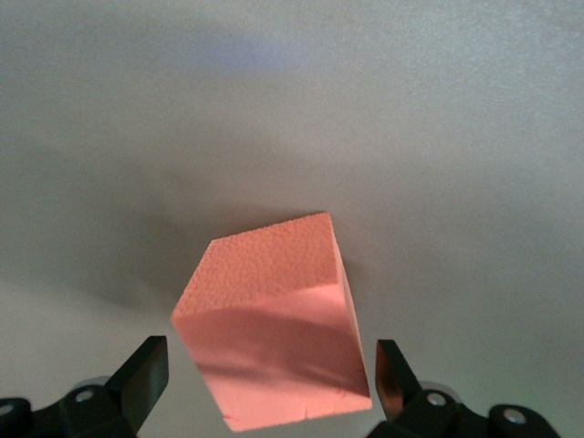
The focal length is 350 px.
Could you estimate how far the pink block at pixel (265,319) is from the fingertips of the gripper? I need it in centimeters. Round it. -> 6 centimeters
